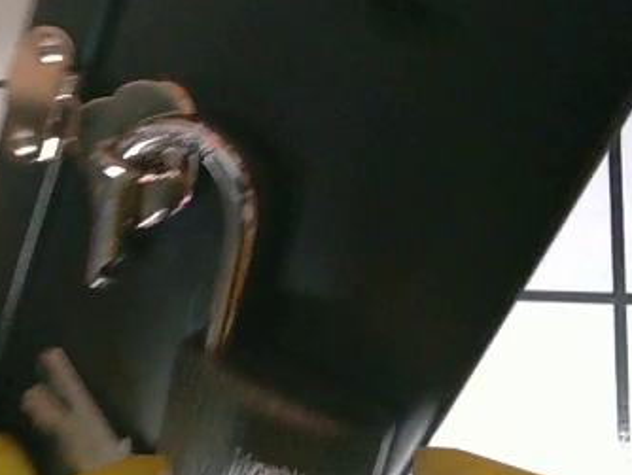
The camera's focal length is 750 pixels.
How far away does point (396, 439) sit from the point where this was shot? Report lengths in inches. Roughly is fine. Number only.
4
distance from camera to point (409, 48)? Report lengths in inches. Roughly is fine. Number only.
4
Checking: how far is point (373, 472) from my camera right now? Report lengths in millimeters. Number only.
94
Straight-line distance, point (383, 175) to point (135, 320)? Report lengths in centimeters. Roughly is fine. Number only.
5
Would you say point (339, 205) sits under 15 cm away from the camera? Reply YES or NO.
YES
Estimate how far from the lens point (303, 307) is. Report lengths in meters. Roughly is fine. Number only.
0.10
